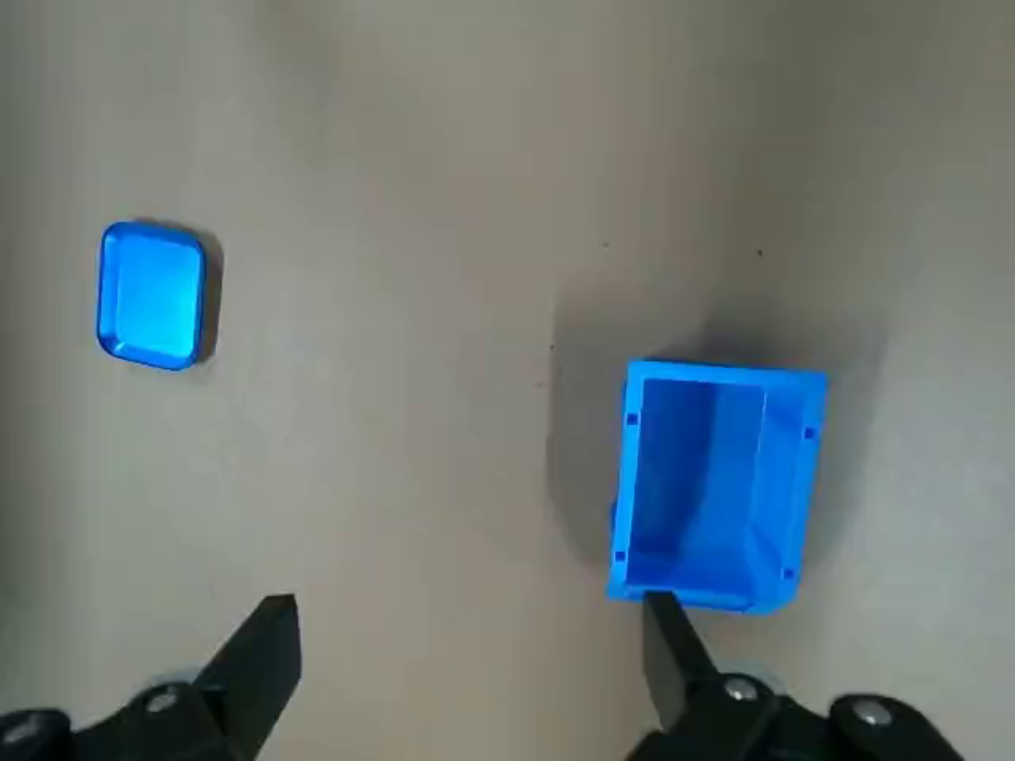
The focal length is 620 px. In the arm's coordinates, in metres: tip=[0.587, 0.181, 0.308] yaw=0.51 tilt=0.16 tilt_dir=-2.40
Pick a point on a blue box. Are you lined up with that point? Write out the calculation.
Blue box: pixel (714, 484)
Spot straight below the gripper: (563, 395)
Error right in the picture ~ 0.110 m
Error up in the picture ~ -0.063 m
Picture right, in the arm's axes = (cos(yaw), sin(yaw)) = (cos(0.51), sin(0.51)) = (0.873, 0.488)
Picture up, in the arm's axes = (-sin(yaw), cos(yaw)) = (-0.488, 0.873)
Move = error right * picture right + error up * picture up = 0.110 * (0.873, 0.488) + (-0.063) * (-0.488, 0.873) = (0.127, -0.001) m
New position = tip + move = (0.587, 0.181) + (0.127, -0.001) = (0.714, 0.180) m
Length of the move = sqrt(0.127**2 + (-0.001)**2) = 0.127 m
Lined up (within 0.02 m)? 0.127 >= 0.02, so no
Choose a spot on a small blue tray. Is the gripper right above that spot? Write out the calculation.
Small blue tray: pixel (153, 297)
Spot straight below the gripper: (563, 395)
Error right in the picture ~ -0.322 m
Error up in the picture ~ 0.074 m
Picture right, in the arm's axes = (cos(yaw), sin(yaw)) = (cos(0.51), sin(0.51)) = (0.873, 0.488)
Picture up, in the arm's axes = (-sin(yaw), cos(yaw)) = (-0.488, 0.873)
Move = error right * picture right + error up * picture up = -0.322 * (0.873, 0.488) + 0.074 * (-0.488, 0.873) = (-0.317, -0.093) m
New position = tip + move = (0.587, 0.181) + (-0.317, -0.093) = (0.270, 0.088) m
Length of the move = sqrt((-0.317)**2 + (-0.093)**2) = 0.330 m
Lined up (within 0.02 m)? 0.330 >= 0.02, so no
